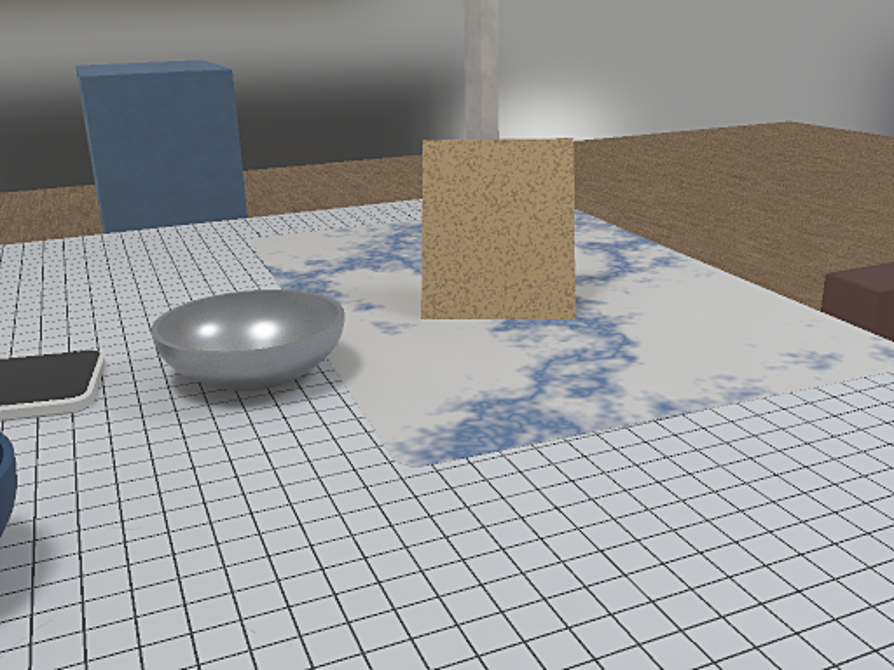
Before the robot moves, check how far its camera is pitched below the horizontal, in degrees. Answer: 21
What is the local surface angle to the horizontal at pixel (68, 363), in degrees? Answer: 0
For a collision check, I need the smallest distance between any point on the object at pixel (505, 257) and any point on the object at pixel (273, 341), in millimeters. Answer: 75
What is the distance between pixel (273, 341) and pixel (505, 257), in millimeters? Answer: 155
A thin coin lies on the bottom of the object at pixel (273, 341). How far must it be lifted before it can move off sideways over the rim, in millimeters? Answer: 29
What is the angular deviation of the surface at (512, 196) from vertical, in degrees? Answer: 27
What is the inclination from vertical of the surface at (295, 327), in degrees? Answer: 43
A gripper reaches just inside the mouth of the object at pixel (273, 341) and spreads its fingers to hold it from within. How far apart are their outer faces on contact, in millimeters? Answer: 94
